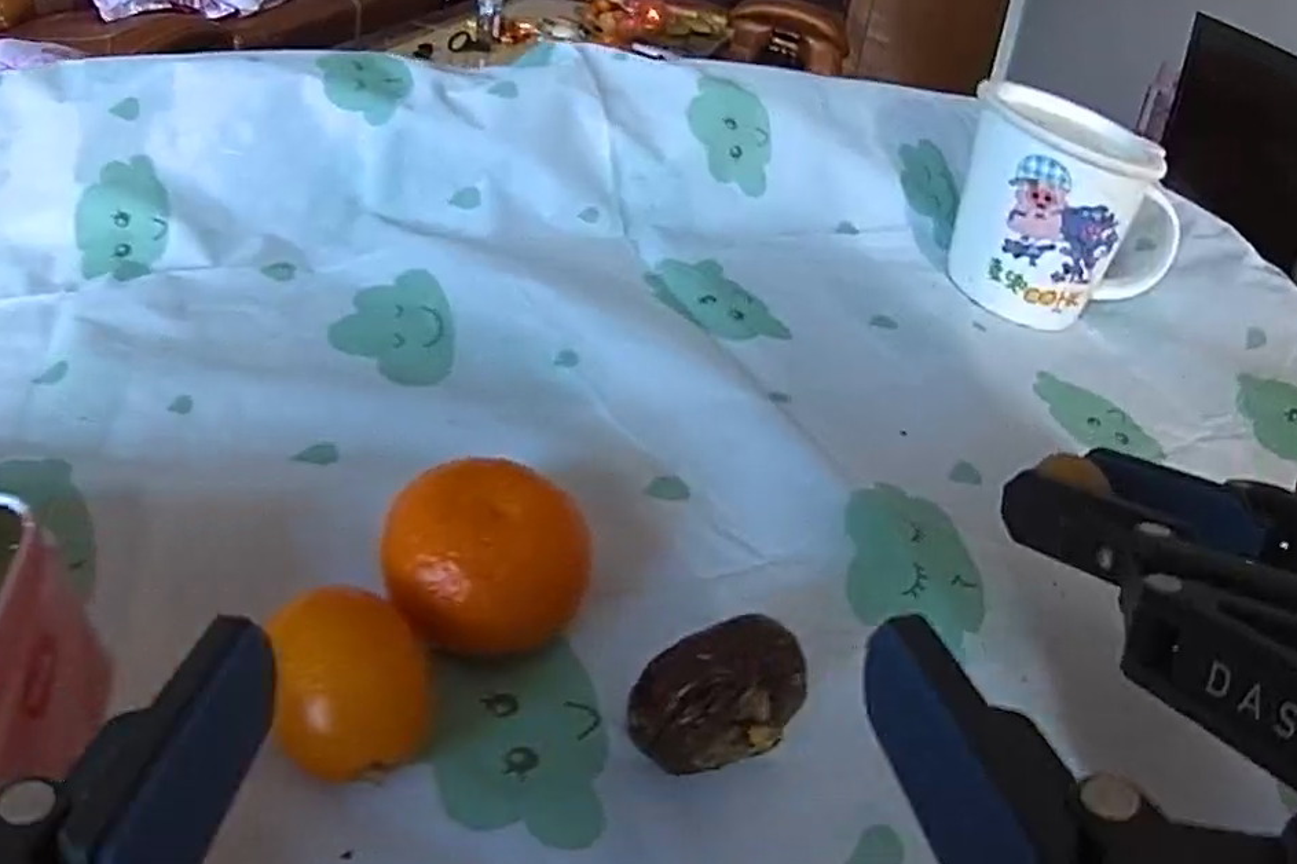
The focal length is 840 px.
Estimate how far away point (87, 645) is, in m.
0.153
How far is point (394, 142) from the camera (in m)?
0.346
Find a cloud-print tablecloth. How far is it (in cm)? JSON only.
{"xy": [455, 231], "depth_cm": 34.9}
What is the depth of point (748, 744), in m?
0.149
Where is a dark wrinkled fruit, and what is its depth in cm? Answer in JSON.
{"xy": [717, 695], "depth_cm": 14.8}
